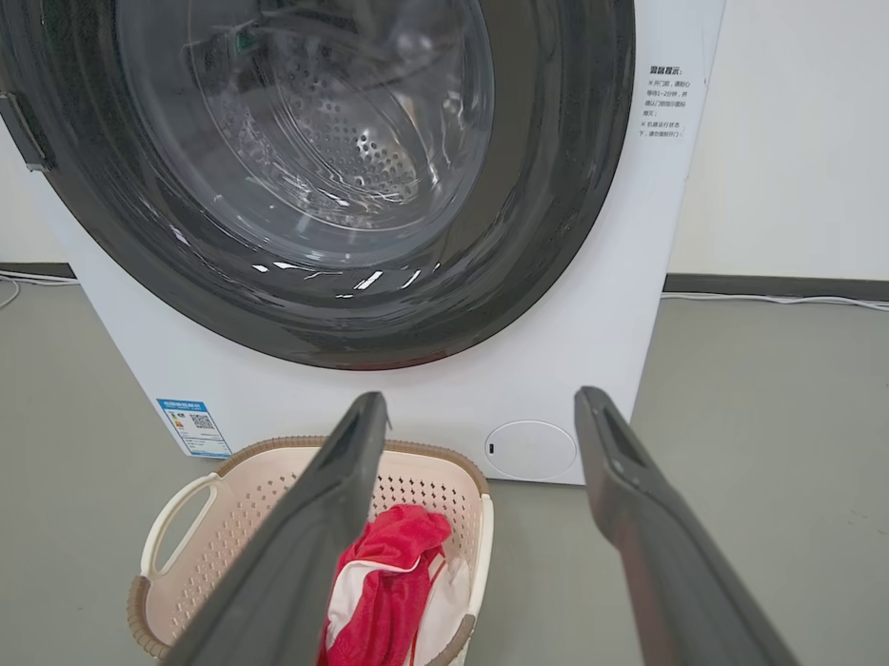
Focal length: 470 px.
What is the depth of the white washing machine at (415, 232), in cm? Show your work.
Physical span: about 60.9 cm
Edge pixels: (57, 232), (673, 232)
Span in pixels = 673 - 57 = 616 px
Distance from the camera = focal length * physical span / span in pixels = 470 * 60.9 / 616 = 46.5 cm
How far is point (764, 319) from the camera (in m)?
0.950
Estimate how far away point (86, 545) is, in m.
0.615
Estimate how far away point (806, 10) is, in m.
0.716
